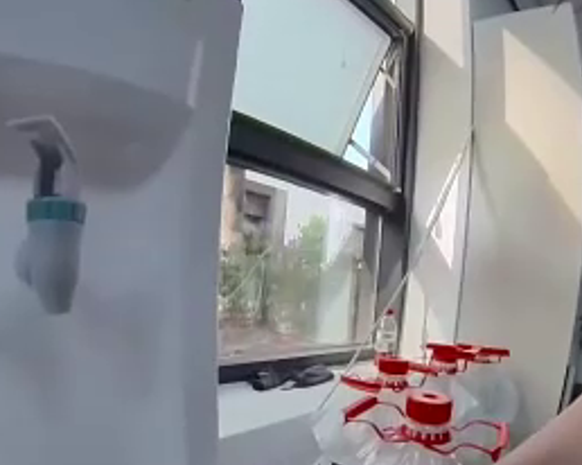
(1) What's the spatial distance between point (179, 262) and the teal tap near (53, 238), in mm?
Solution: roughly 76 mm
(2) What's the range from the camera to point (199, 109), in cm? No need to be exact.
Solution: roughly 21 cm
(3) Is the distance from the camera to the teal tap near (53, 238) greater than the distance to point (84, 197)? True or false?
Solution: false
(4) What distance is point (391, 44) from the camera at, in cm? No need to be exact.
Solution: roughly 153 cm
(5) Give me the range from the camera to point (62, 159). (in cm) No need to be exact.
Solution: roughly 15 cm
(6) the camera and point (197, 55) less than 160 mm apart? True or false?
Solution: false
